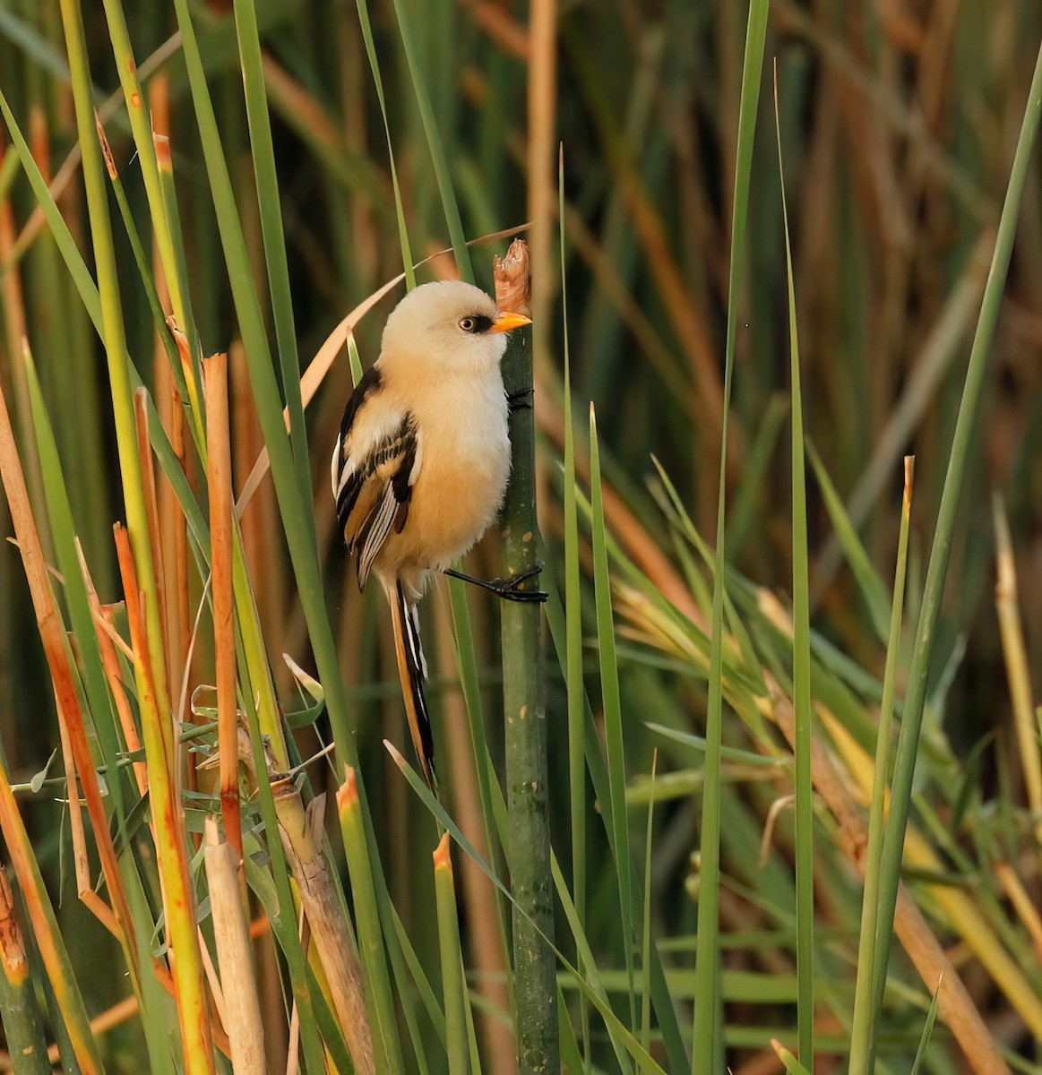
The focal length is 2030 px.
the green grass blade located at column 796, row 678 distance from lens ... 49.4 centimeters
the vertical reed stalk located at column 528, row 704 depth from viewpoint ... 52.9 centimeters
